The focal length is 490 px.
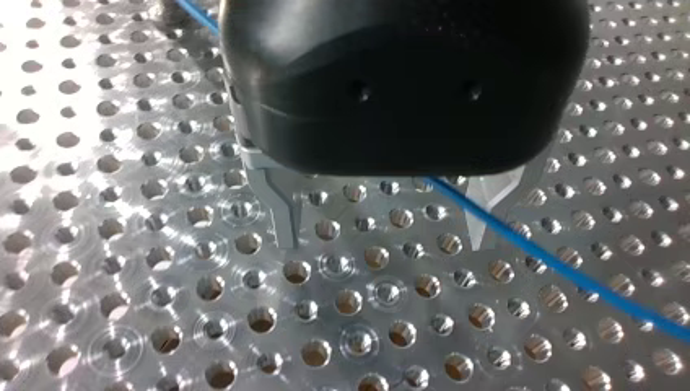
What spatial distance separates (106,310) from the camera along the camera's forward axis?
0.500 ft

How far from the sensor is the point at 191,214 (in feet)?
0.57

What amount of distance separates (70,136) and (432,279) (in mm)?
144

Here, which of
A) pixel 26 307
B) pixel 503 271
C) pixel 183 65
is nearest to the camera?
pixel 26 307

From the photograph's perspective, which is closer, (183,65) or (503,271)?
(503,271)

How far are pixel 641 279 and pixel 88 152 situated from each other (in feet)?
0.69

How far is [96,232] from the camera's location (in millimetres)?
166

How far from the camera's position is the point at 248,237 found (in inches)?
6.80

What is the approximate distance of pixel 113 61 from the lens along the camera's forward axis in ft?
0.69

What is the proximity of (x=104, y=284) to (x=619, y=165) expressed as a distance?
0.673 feet

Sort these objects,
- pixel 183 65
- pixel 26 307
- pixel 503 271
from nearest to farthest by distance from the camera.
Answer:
1. pixel 26 307
2. pixel 503 271
3. pixel 183 65

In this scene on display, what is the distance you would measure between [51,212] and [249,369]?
8.8 centimetres

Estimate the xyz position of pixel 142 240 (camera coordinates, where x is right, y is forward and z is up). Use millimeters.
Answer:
(-70, 167, -10)

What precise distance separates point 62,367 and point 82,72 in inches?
4.85

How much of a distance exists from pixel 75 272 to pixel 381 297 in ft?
0.32

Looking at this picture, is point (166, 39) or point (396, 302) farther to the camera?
point (166, 39)

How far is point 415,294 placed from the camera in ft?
0.55

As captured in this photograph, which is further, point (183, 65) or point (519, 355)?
point (183, 65)

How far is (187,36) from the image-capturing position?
224mm

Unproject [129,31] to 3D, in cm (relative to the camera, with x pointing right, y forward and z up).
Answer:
(-9.9, 22.1, 8.0)

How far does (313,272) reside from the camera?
16.8cm

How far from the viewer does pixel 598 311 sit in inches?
6.79

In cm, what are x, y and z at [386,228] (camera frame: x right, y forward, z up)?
(1.3, 18.1, -0.7)
